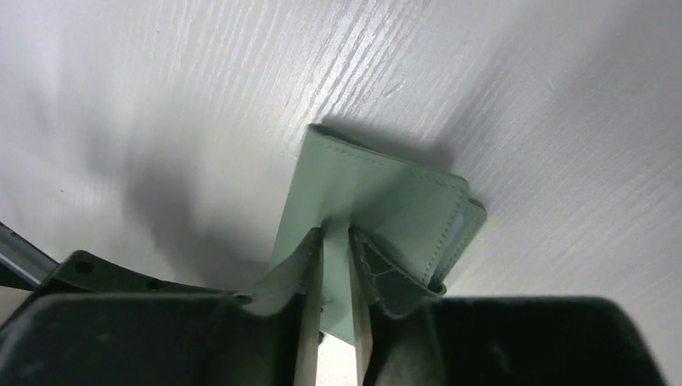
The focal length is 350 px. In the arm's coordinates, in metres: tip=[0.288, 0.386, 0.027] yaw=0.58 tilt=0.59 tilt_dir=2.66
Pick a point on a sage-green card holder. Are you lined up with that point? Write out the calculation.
Sage-green card holder: pixel (365, 189)
Spot straight below the gripper: (341, 224)
Gap right in the picture ≈ 0.011 m
Gap up in the picture ≈ 0.018 m
Picture right, in the arm's axes = (cos(yaw), sin(yaw)) = (cos(0.58), sin(0.58)) = (0.836, 0.548)
Picture up, in the arm's axes = (-sin(yaw), cos(yaw)) = (-0.548, 0.836)
Move = gap right * picture right + gap up * picture up = 0.011 * (0.836, 0.548) + 0.018 * (-0.548, 0.836) = (-0.001, 0.021) m
New position = tip + move = (0.288, 0.386) + (-0.001, 0.021) = (0.287, 0.407) m
Distance to move = sqrt((-0.001)^2 + 0.021^2) = 0.021 m
Lined up (within 0.02 m)? 0.021 >= 0.02, so no
